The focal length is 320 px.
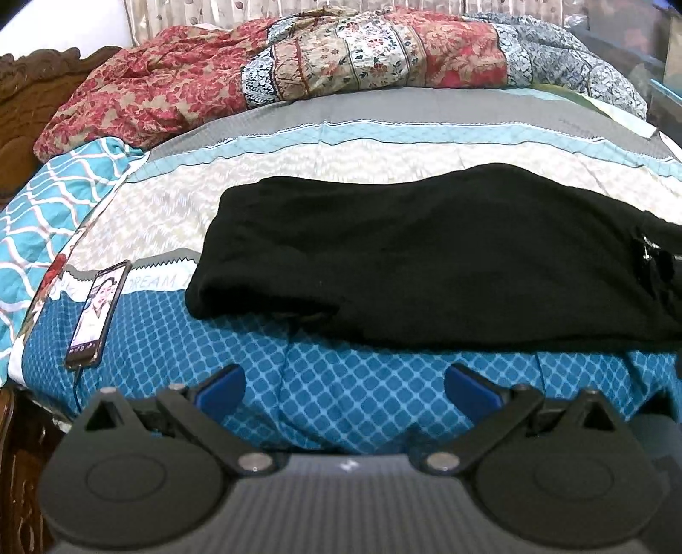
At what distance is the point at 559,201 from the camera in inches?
11.44

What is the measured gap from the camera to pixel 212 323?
25.9 centimetres

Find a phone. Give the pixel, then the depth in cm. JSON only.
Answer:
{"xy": [98, 315], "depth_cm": 29.6}

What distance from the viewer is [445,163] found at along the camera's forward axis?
40.5 centimetres

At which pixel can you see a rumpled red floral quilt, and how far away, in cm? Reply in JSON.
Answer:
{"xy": [298, 72], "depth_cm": 58.7}

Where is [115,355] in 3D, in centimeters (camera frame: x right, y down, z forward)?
(-23.0, 6.4, 24.6)

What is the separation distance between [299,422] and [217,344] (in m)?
0.096

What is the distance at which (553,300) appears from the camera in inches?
8.69

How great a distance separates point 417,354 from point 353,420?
0.218ft

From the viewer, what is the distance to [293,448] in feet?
0.663

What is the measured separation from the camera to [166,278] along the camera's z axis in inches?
12.23

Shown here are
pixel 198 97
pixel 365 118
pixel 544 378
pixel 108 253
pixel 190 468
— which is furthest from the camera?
pixel 198 97

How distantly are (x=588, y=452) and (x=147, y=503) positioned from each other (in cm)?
9.3

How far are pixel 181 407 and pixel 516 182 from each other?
1.242ft

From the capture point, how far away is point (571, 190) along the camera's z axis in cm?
28.8

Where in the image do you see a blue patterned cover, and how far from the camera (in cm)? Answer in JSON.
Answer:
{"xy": [341, 383], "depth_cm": 21.6}

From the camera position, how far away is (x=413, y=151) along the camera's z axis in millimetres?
433

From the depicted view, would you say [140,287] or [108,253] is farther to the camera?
[108,253]

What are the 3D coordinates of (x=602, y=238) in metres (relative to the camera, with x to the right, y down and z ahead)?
(0.266, -0.055, 0.250)
